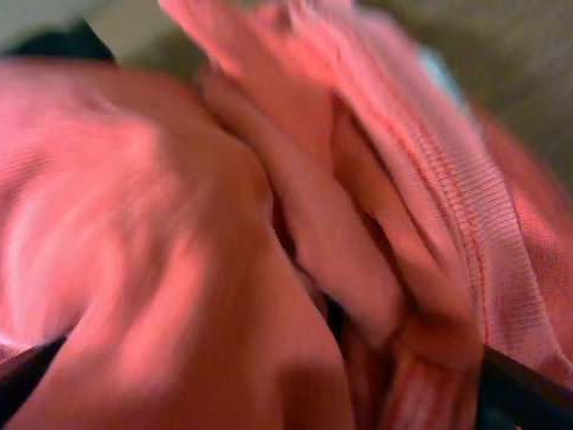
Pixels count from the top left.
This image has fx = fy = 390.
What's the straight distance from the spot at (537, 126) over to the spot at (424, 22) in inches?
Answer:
2.7
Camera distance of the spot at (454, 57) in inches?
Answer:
6.9
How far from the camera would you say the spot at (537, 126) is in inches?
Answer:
6.4
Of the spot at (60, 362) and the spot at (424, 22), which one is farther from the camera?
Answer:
spot at (424, 22)
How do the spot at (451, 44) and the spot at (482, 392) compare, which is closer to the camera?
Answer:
spot at (482, 392)
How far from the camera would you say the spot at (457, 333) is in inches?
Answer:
3.7
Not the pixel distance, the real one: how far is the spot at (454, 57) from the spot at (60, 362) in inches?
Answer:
7.3
